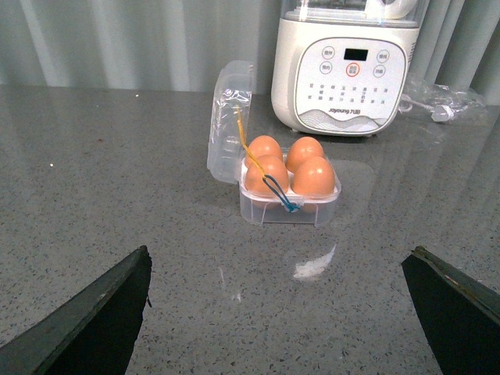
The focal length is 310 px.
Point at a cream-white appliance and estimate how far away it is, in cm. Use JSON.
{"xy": [344, 51], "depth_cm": 41.5}
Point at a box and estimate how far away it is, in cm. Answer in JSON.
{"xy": [235, 82], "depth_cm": 25.5}
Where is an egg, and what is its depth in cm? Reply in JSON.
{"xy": [306, 148], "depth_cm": 33.3}
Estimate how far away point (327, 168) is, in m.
0.297
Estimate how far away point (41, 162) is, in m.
0.402
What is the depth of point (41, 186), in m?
0.353
